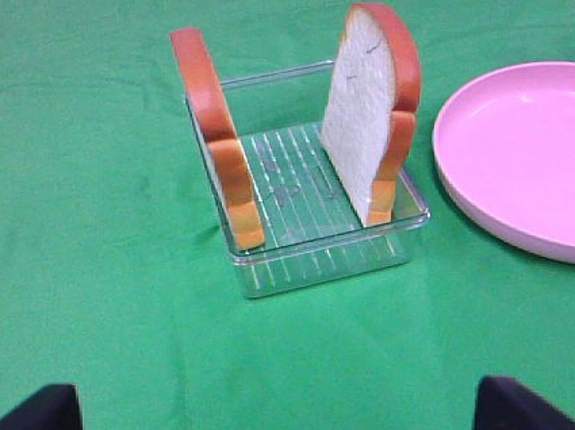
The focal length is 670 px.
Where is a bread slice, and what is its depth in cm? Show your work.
Pixel: (375, 95)
Opposite edges: (353, 204), (392, 10)
Apparent span = √((392 − 353)² + (204 − 10)²) = 198 px
True span ≈ 13.7 cm
Depth = focal length × true span ÷ apparent span = 670 × 13.7 ÷ 198 = 46.4 cm
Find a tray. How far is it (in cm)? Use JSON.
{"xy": [318, 241], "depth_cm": 41.9}
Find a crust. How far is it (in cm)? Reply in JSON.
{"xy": [405, 52], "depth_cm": 39.3}
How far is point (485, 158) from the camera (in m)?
0.524
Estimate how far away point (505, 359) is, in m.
0.411
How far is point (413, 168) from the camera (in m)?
0.529
